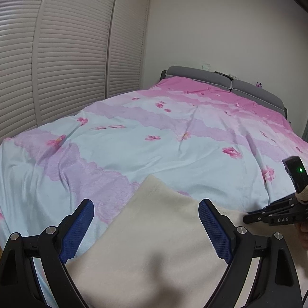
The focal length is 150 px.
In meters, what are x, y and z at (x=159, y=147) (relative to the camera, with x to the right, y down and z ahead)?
(0.014, -0.017, 0.406)

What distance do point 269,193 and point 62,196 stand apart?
460mm

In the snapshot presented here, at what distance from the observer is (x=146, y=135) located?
45.7cm

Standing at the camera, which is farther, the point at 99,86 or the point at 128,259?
the point at 99,86

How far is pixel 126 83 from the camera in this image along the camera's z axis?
1856 mm

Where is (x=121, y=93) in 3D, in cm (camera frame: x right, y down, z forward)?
(-42.8, -83.5, 183.8)

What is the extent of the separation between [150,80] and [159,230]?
7.868 feet

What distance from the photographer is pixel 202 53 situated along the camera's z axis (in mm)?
1709

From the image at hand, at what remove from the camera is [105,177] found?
29.3 cm

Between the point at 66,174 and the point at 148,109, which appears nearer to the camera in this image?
the point at 66,174

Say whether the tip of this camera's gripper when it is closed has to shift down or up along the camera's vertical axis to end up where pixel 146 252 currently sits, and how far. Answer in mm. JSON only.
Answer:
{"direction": "down", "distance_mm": 88}

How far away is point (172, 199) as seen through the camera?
24.6 centimetres

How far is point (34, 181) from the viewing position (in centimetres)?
20.9

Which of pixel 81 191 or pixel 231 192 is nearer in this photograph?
pixel 81 191

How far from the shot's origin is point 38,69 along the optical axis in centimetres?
63.7

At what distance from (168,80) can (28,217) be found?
1.607 meters

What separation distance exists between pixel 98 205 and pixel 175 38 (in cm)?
245.0

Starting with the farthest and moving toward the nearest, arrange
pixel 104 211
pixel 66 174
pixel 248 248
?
pixel 66 174 > pixel 104 211 > pixel 248 248

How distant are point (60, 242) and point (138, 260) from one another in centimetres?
13.0

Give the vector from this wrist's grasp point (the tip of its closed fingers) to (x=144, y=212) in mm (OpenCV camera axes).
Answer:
(-6, 50, 88)

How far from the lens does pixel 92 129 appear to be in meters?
0.435

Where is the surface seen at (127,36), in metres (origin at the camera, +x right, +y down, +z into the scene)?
(-0.318, -1.567, 1.444)

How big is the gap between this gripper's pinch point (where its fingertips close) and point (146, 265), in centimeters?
9.9

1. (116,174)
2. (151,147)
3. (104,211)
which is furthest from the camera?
(151,147)

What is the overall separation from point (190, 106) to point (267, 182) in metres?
0.573

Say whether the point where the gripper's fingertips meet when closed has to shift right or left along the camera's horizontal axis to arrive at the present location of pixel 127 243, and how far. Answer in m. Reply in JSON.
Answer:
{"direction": "left", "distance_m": 0.026}

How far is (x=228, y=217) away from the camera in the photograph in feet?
0.747
